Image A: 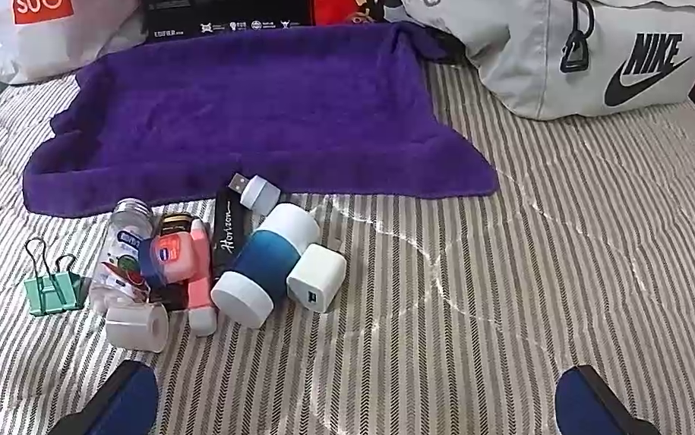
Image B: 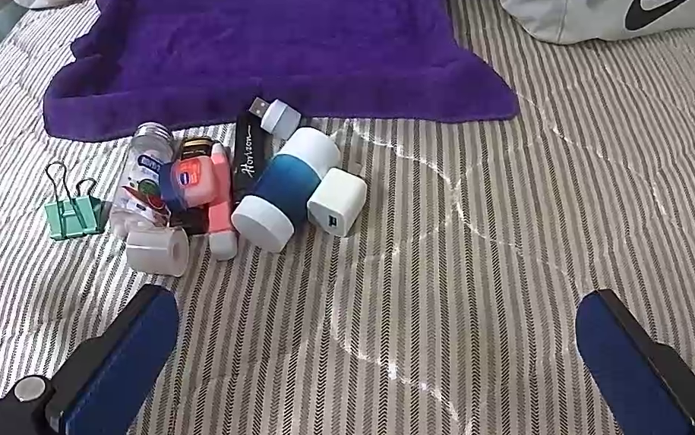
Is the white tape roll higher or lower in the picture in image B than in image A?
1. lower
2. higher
2. higher
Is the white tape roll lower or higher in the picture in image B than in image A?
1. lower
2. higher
2. higher
